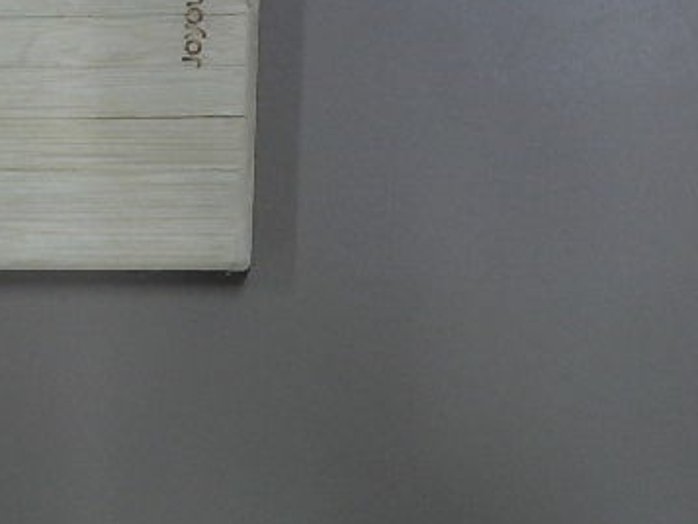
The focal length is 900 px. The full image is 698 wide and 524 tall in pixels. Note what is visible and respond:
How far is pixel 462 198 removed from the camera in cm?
38.2

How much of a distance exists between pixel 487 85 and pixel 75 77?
0.582 feet

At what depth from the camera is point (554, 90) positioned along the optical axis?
379mm

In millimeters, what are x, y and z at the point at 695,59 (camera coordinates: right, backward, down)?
(146, -370, -85)

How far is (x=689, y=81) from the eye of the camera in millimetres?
370

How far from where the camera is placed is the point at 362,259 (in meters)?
0.386

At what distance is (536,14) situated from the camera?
382 millimetres

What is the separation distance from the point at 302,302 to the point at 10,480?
5.82 inches

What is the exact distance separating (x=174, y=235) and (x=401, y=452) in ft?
0.430

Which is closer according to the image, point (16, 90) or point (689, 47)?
point (689, 47)

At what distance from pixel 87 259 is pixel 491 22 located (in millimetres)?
200

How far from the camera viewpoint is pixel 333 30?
39.5 cm

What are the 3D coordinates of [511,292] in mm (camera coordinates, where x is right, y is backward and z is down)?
(68, -376, 13)

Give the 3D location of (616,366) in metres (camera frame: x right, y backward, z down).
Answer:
(0.110, -0.368, 0.043)

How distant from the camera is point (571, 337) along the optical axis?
0.371 meters

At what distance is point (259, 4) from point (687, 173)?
0.198 metres

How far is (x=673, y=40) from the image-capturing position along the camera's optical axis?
372 mm

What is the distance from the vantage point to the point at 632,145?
0.372 meters

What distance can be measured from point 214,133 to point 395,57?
0.085m

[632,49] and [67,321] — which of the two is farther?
[67,321]
